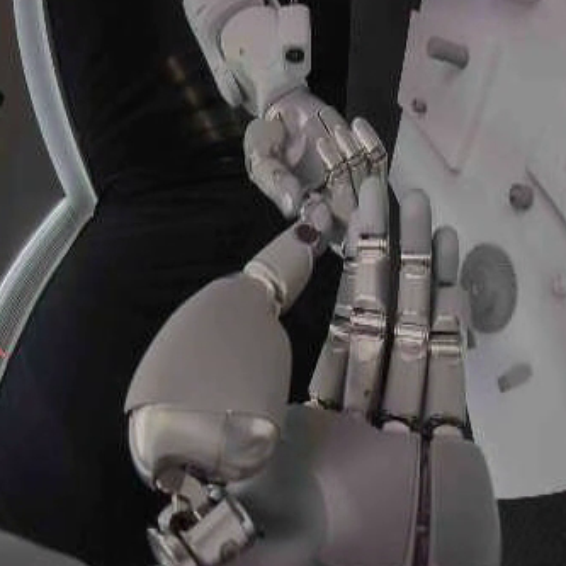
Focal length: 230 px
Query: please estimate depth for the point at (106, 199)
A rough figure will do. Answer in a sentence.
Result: The point at (106, 199) is at a depth of 157 cm.
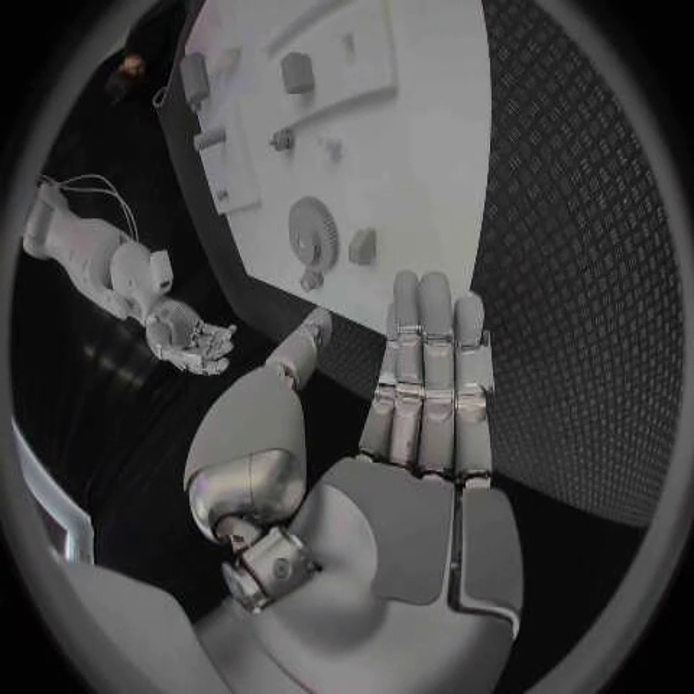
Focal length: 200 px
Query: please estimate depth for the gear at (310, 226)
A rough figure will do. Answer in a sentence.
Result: The gear at (310, 226) is at a depth of 16 cm.
